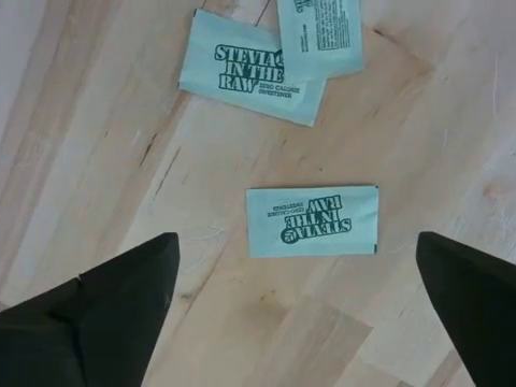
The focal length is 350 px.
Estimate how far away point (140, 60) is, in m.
0.156
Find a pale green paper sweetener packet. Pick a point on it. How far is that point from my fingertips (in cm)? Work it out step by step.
Where the fingertips would meet: at (306, 254), depth ≈ 10.9 cm
Pale green paper sweetener packet: at (231, 71), depth ≈ 15.5 cm
Forward = object depth - fingertip depth = 15.5 - 10.9 = 4.6 cm
Right of the fingertips ≈ -2.9 cm
Down from the fingertips ≈ -7.3 cm
Distance = √(forward² + right² + down²) = √(4.6² + (-2.9)² + (-7.3)²) = 9.1 cm
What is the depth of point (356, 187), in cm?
16.6
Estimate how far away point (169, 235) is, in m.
0.101
